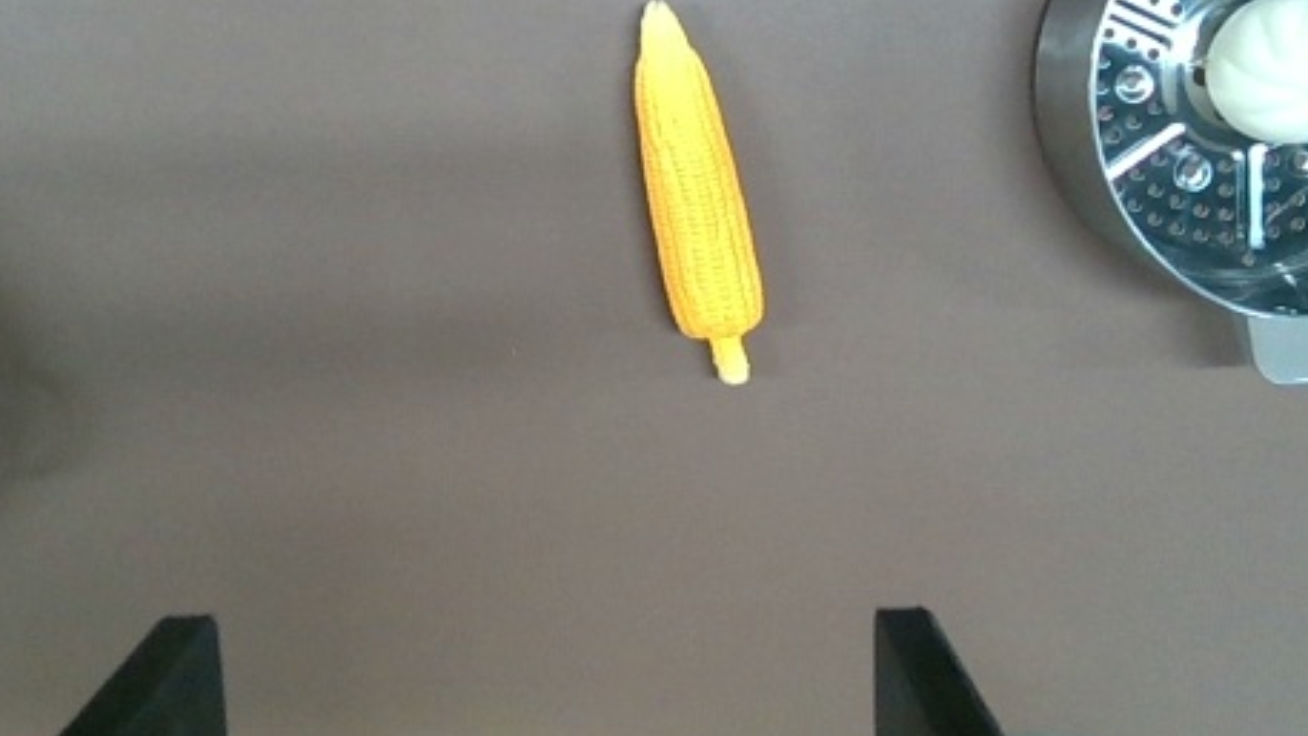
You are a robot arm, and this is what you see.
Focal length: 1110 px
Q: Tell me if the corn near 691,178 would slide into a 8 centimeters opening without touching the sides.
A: Yes.
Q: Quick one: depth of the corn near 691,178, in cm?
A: 57 centimeters.
